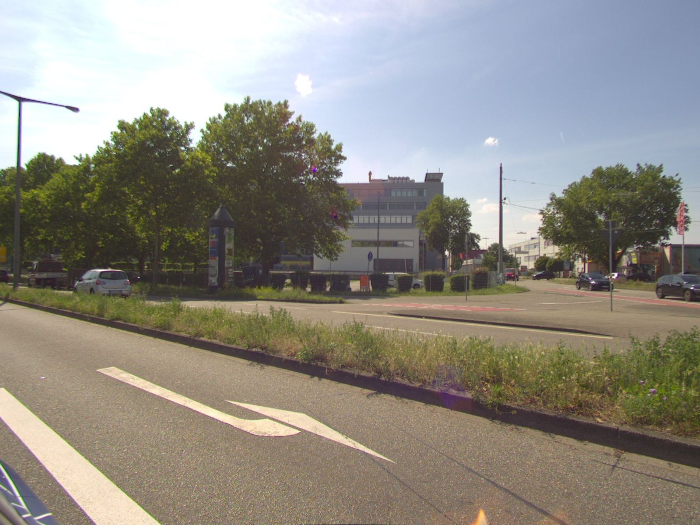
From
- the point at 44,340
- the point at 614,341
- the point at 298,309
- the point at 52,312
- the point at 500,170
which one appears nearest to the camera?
the point at 44,340

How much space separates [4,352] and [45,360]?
1.39m

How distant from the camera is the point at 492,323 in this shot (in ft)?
42.5

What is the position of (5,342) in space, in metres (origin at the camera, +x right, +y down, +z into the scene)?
(-6.84, 1.55, 8.73)

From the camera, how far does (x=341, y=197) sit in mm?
38966

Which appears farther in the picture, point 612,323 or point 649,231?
point 649,231

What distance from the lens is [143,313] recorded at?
36.1 feet

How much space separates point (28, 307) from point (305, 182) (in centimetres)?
2087

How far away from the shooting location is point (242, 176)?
112 ft

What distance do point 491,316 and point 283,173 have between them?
74.5ft

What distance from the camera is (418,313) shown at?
52.0 feet

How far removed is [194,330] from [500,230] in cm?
3218

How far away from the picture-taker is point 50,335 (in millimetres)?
9599

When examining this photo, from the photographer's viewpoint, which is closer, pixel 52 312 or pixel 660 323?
pixel 660 323

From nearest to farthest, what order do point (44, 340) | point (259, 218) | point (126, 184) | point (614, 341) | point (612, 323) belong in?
1. point (44, 340)
2. point (614, 341)
3. point (612, 323)
4. point (126, 184)
5. point (259, 218)

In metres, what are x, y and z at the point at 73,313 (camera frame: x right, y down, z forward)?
(-8.13, 1.46, 12.93)

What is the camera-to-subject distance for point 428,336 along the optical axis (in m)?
10.1

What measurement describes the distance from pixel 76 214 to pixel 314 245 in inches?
819

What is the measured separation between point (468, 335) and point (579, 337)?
278 centimetres

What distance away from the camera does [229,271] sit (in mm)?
26201

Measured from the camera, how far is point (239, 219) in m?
32.8

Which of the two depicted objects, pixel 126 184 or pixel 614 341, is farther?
pixel 126 184

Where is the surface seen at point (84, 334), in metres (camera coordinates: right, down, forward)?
(-5.86, 1.54, 9.70)
